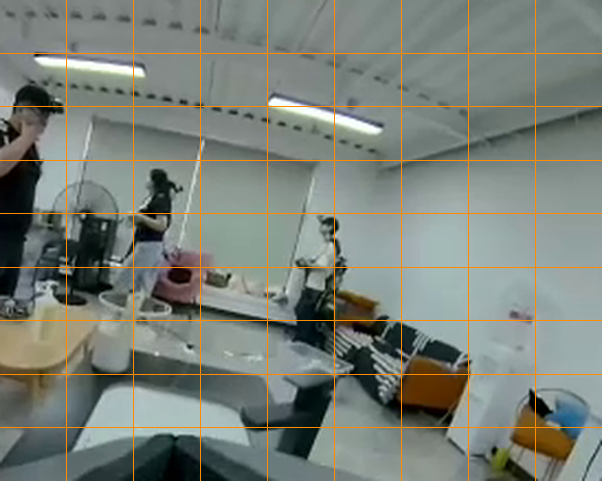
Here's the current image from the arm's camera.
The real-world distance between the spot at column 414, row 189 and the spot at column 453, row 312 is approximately 1.69 meters.
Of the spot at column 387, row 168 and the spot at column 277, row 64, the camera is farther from the spot at column 387, row 168.
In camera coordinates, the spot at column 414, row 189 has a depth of 4.45 meters.
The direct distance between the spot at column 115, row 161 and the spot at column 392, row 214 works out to 4.02 meters.
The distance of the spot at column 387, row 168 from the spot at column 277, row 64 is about 2.65 meters.
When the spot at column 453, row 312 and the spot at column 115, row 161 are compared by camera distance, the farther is the spot at column 115, row 161.
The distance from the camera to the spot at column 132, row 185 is 4.42 meters.
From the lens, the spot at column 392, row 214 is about 4.77 meters away.
